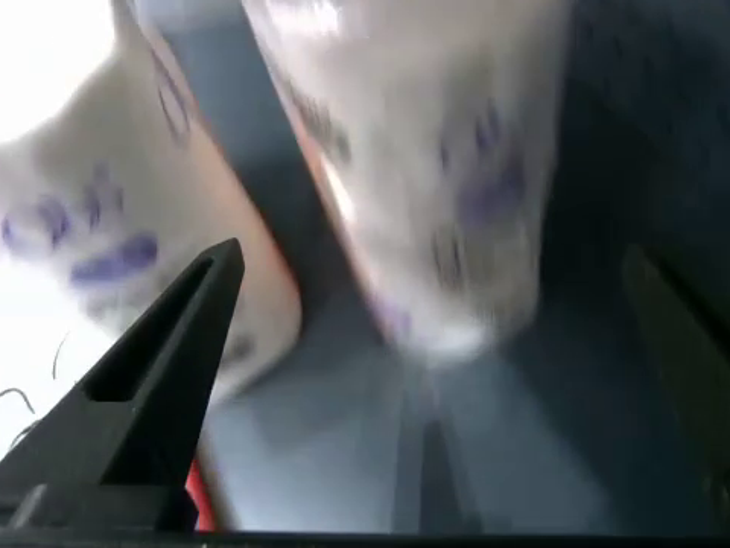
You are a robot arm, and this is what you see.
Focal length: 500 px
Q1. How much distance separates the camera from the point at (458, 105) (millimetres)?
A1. 111 millimetres

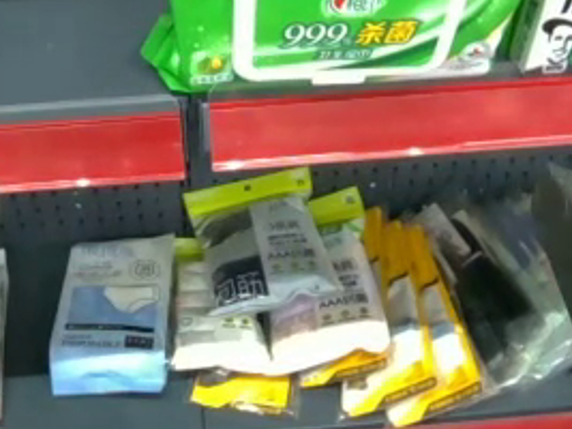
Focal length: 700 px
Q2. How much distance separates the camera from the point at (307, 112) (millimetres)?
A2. 383 millimetres

